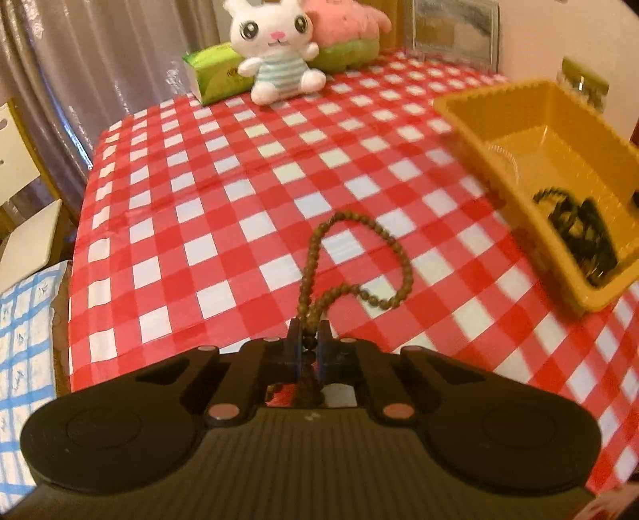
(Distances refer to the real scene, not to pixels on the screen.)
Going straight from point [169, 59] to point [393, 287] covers 135.5 cm.
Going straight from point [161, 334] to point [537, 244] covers 32.5 cm.
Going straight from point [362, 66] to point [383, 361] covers 55.7 cm.
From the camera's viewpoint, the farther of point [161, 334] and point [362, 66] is point [362, 66].
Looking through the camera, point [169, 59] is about 99.3 cm away.
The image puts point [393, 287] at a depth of 21.4 cm.
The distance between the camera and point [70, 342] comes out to 19.0 cm.
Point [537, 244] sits 21.3 cm from the camera.
